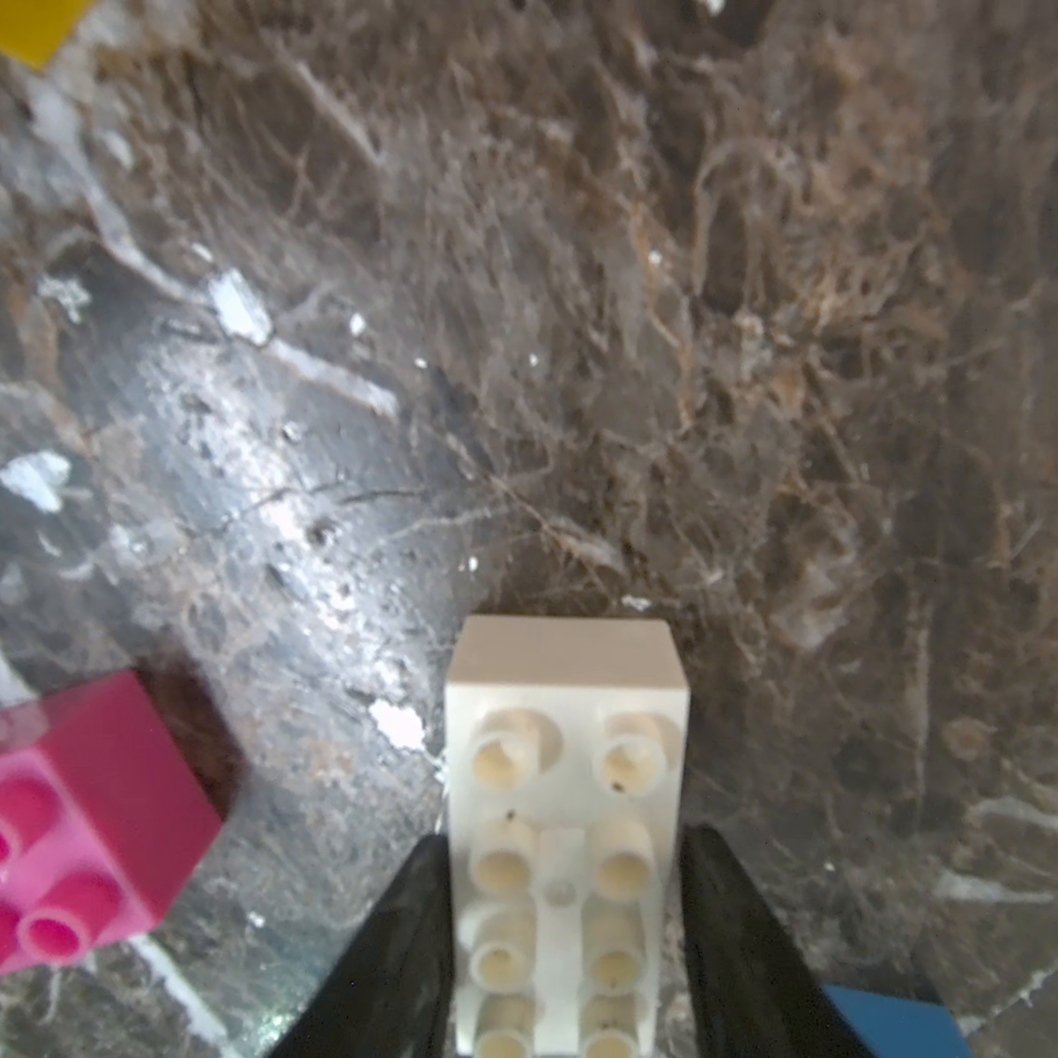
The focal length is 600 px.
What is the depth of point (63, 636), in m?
0.094
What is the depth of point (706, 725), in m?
0.100
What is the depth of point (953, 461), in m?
0.088
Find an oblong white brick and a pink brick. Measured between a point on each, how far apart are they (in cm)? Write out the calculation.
Oblong white brick: at (567, 733), depth ≈ 7.8 cm
Pink brick: at (25, 830), depth ≈ 7.8 cm
Offset in the image plane ≈ 7.2 cm
Depth offset = 7.8 − 7.8 = 0.0 cm
Straight-line distance = √(offset in the image plane² + depth offset²) = √(7.2² + 0.0²) = 7.2 cm
